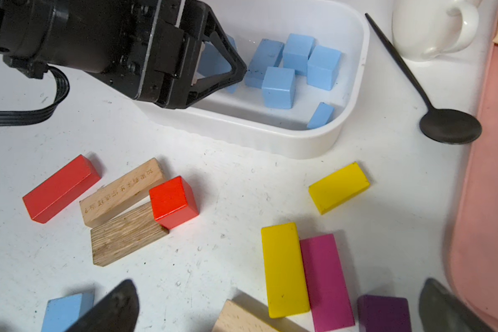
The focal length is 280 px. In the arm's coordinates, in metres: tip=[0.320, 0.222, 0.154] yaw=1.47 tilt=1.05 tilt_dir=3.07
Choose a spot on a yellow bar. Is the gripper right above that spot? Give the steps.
Yellow bar: at (283, 266)
Where the gripper would land: (290, 314)
Error right in the image ~ -0.005 m
Error up in the image ~ 0.029 m
Image right, in the arm's axes = (cos(yaw), sin(yaw)) = (cos(1.47), sin(1.47)) = (0.101, 0.995)
Image up, in the arm's axes = (-sin(yaw), cos(yaw)) = (-0.995, 0.101)
Move = error right * image right + error up * image up = -0.005 * (0.101, 0.995) + 0.029 * (-0.995, 0.101) = (-0.029, -0.002) m
New position = tip + move = (0.320, 0.222) + (-0.029, -0.002) = (0.291, 0.220) m
Length of the move = sqrt((-0.029)**2 + (-0.002)**2) = 0.029 m
Lined up (within 0.02 m)? 0.029 >= 0.02, so no
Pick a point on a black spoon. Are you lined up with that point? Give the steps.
Black spoon: at (444, 128)
Where the gripper would land: (290, 314)
Error right in the image ~ 0.146 m
Error up in the image ~ 0.140 m
Image right, in the arm's axes = (cos(yaw), sin(yaw)) = (cos(1.47), sin(1.47)) = (0.101, 0.995)
Image up, in the arm's axes = (-sin(yaw), cos(yaw)) = (-0.995, 0.101)
Move = error right * image right + error up * image up = 0.146 * (0.101, 0.995) + 0.140 * (-0.995, 0.101) = (-0.125, 0.159) m
New position = tip + move = (0.320, 0.222) + (-0.125, 0.159) = (0.195, 0.381) m
Length of the move = sqrt((-0.125)**2 + 0.159**2) = 0.202 m
Lined up (within 0.02 m)? 0.202 >= 0.02, so no
